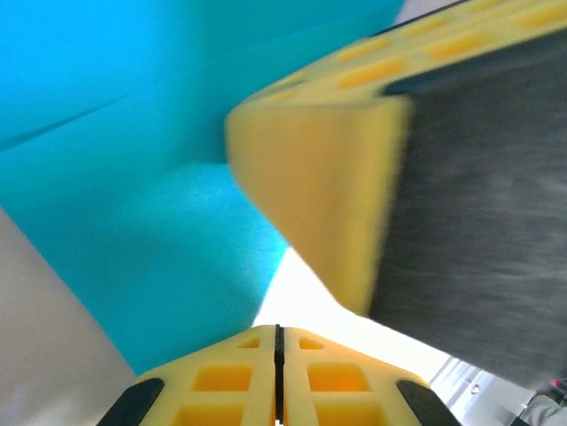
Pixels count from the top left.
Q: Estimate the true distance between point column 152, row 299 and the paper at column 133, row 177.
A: 29 millimeters.
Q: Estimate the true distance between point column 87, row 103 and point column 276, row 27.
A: 40 millimeters.
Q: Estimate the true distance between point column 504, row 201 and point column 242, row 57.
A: 54 millimeters.
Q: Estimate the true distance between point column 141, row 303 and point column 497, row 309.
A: 67 millimeters.
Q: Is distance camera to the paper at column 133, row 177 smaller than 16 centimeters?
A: Yes.
